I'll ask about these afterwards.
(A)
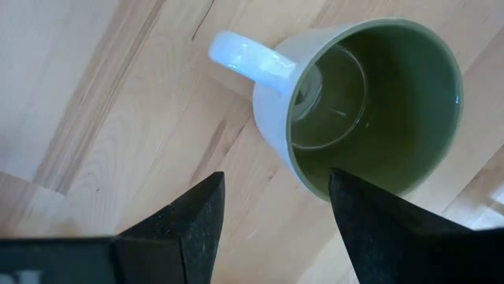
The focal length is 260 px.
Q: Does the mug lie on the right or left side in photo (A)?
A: Right.
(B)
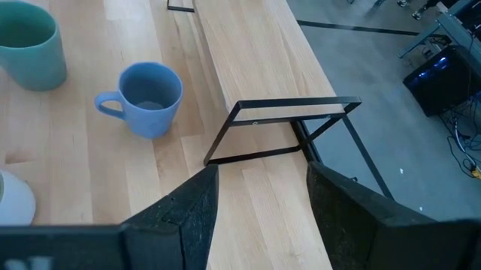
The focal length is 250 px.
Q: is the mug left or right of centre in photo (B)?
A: Left.
